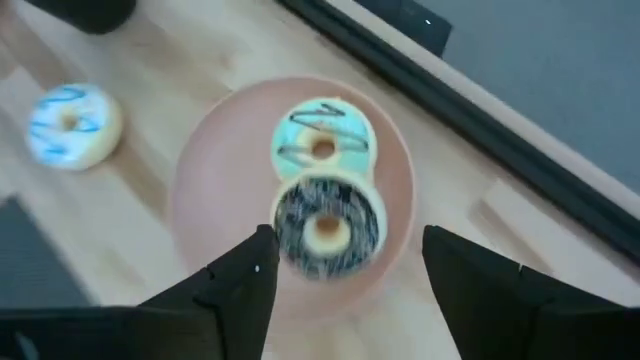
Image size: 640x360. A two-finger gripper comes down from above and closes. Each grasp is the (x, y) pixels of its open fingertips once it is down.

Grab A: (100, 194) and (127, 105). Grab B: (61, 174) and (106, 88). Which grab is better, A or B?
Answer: B

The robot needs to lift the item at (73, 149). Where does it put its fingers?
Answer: [[62, 174], [109, 89]]

